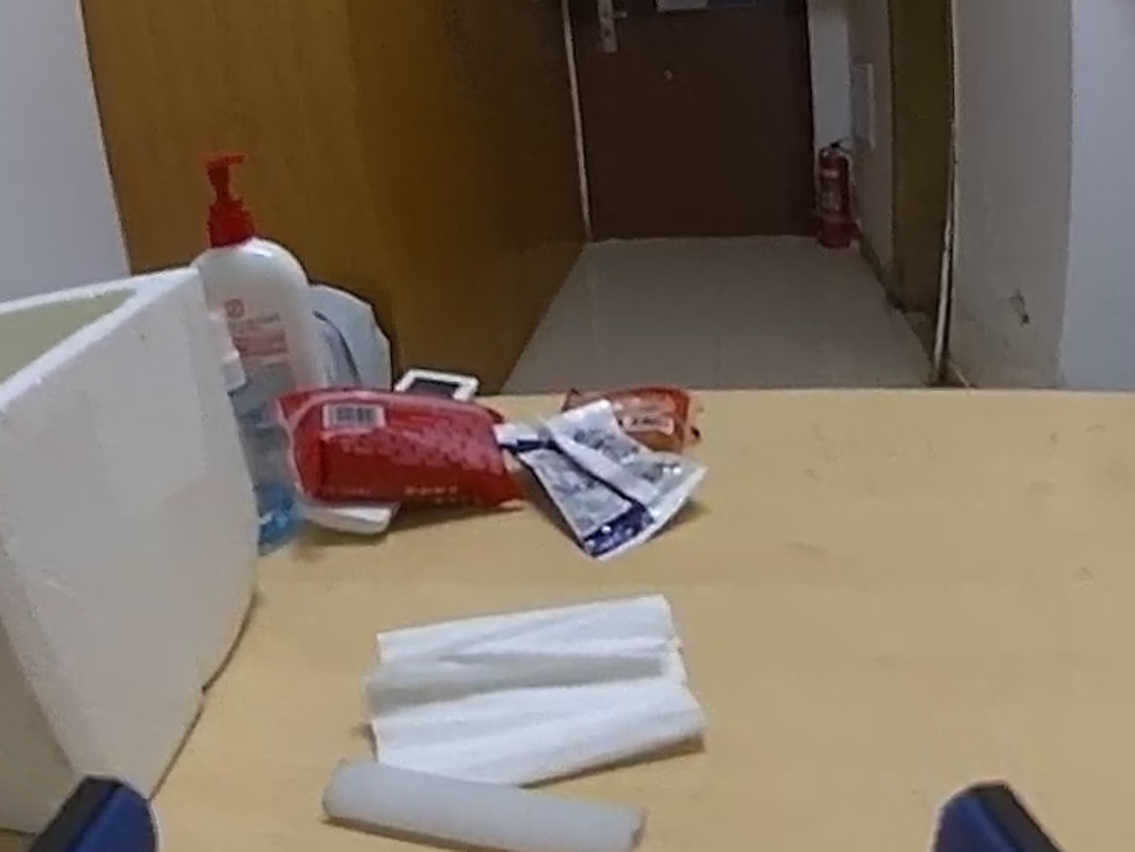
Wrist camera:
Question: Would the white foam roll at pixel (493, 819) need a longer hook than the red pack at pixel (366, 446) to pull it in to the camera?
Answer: no

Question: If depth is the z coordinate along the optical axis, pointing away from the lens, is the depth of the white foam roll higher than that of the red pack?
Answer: no

